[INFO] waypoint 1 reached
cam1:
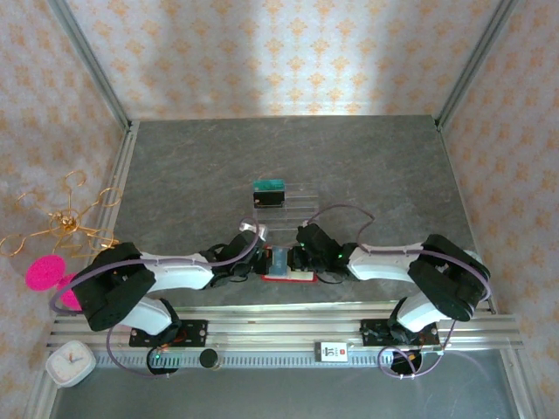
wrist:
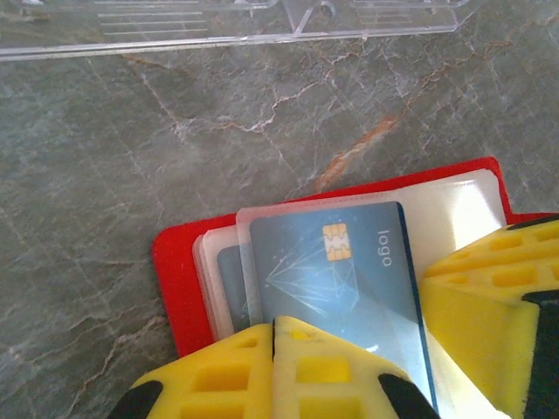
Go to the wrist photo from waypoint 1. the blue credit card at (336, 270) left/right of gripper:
right
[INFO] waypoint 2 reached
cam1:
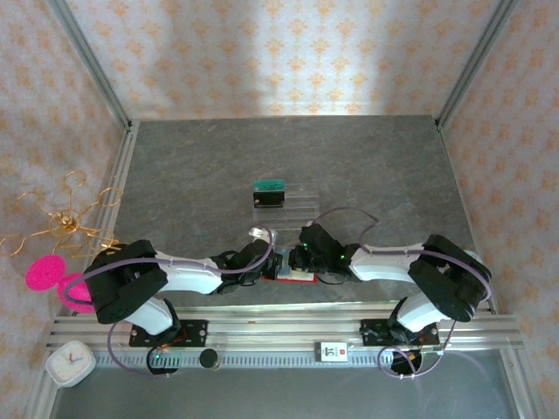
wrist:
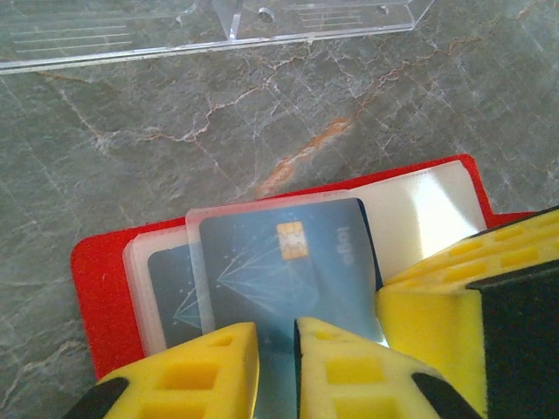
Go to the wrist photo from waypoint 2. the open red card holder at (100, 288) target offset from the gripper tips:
left by 47 millimetres, then up by 15 millimetres, then forward by 2 millimetres
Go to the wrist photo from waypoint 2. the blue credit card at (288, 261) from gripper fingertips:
22 millimetres
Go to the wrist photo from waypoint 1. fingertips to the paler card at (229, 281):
left by 14 millimetres, then up by 12 millimetres, then forward by 8 millimetres
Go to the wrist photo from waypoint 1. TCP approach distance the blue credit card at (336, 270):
18 millimetres
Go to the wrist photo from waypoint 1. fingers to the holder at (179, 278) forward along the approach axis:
7 millimetres
